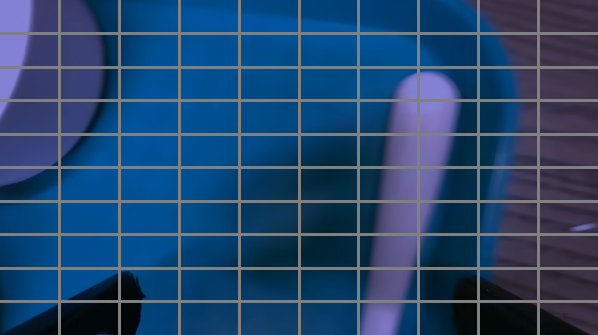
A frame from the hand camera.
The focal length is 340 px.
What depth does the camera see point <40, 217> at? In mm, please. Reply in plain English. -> About 151 mm.
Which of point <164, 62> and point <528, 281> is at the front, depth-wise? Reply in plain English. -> The nearer one is point <528, 281>.
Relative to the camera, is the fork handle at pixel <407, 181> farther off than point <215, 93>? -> nope
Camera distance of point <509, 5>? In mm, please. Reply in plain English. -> About 126 mm from the camera.
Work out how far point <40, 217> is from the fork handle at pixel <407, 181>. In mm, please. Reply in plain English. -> Around 161 mm, point to point.
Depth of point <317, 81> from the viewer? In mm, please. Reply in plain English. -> Close to 134 mm.
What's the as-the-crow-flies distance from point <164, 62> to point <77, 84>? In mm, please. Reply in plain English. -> About 35 mm, straight-line.
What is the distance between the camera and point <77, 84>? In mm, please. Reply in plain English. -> I'd say 124 mm.
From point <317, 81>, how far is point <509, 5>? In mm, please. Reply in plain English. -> Best guess: 78 mm.
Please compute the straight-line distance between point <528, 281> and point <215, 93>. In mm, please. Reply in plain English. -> Somewhere around 138 mm.
